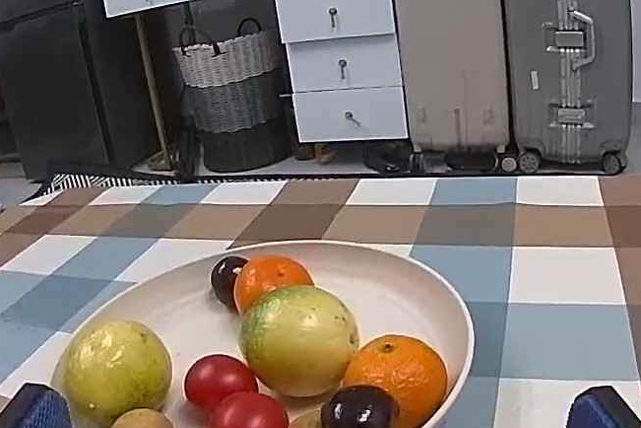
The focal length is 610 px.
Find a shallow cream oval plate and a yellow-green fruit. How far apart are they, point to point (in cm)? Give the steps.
Shallow cream oval plate: at (397, 296), depth ≈ 31.6 cm
Yellow-green fruit: at (298, 331), depth ≈ 24.6 cm
Offset in the image plane ≈ 5.0 cm
Depth offset = 31.6 - 24.6 = 7.0 cm
Straight-line distance = sqrt(offset in the image plane^2 + depth offset^2) = sqrt(5.0^2 + 7.0^2) = 8.6 cm
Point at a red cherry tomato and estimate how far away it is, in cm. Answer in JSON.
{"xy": [249, 425], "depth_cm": 22.1}
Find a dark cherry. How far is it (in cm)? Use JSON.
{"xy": [227, 269], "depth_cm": 33.5}
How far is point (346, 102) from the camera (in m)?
1.818
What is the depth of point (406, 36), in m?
1.659
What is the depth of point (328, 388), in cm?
25.1
